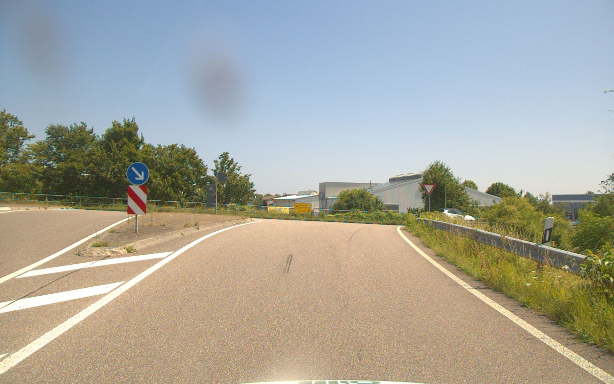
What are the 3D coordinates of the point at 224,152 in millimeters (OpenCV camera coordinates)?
(-9466, -3724, 55608)

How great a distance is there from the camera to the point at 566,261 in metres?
8.26

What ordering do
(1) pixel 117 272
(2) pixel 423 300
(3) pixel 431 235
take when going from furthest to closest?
1. (3) pixel 431 235
2. (1) pixel 117 272
3. (2) pixel 423 300

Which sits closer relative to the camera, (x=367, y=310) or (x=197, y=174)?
(x=367, y=310)

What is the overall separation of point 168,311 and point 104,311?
77 cm

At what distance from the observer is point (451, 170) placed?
58.1 meters

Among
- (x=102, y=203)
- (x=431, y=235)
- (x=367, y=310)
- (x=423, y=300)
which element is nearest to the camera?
(x=367, y=310)

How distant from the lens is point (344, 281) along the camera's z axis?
28.7 feet

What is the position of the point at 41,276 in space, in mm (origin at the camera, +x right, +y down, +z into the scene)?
(-4430, 1357, 8449)

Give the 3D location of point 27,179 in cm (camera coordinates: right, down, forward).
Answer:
(-2764, -86, 5018)

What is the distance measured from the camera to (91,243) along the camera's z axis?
12940mm

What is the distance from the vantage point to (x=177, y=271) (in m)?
9.15

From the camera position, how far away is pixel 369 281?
8.82 meters

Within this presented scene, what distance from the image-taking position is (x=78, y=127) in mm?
55218

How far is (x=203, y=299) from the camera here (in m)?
7.07

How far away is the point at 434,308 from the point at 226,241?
324 inches

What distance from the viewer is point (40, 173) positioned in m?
50.5

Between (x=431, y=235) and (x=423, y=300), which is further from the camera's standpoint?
(x=431, y=235)

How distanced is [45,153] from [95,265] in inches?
1931

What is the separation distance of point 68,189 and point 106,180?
365 centimetres

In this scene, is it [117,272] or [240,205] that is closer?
[117,272]

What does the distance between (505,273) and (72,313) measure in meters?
6.78

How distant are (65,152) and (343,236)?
141 ft
